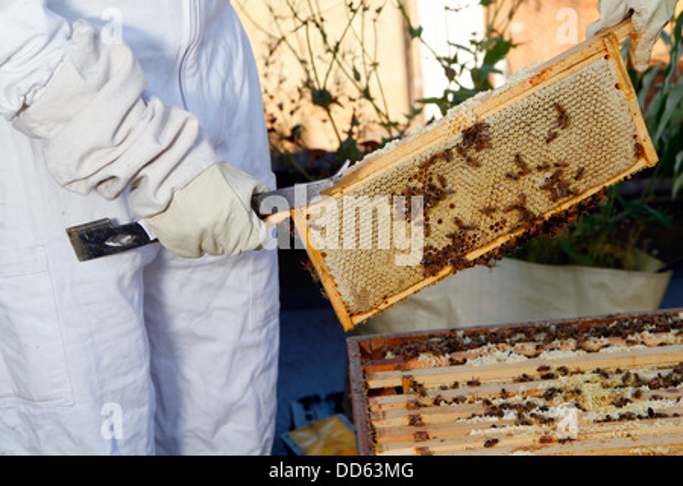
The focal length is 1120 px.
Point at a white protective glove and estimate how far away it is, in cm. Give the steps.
Pixel: (140, 152)
Edge pixels: (52, 76), (255, 246)
Span in pixels = √((255 - 52)² + (246 - 76)²) = 265 px
Real span ≈ 28.0 cm
Distance = focal length × real span / span in pixels = 1120 × 28.0 / 265 = 118.3 cm
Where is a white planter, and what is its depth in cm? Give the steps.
Pixel: (524, 295)
Edge pixels: (357, 331), (670, 277)
Span in pixels = √((670 - 357)² + (331 - 277)²) = 318 px
Real span ≈ 50.5 cm
Distance = focal length × real span / span in pixels = 1120 × 50.5 / 318 = 177.9 cm
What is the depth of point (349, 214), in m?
1.251
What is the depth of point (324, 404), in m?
1.897
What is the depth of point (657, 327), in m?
1.338
